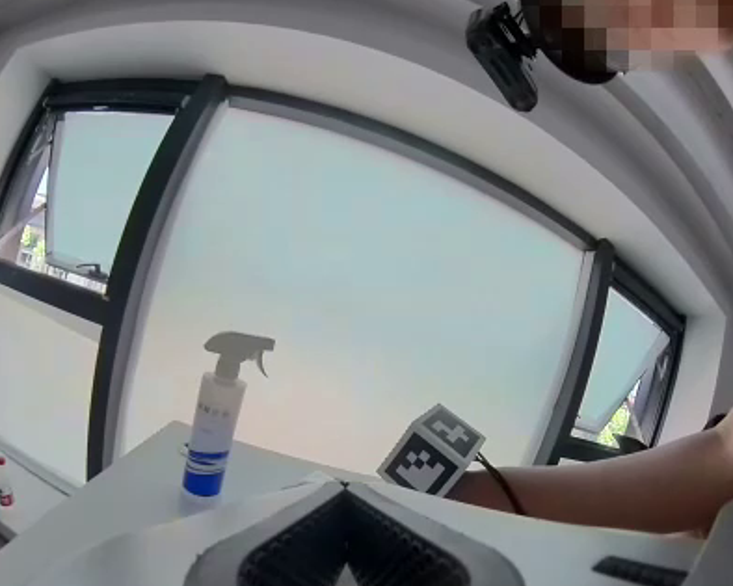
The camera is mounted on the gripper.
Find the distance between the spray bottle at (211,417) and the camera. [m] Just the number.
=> 0.292
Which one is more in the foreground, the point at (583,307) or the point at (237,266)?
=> point at (237,266)
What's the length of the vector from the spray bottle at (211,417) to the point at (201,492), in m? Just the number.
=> 0.116
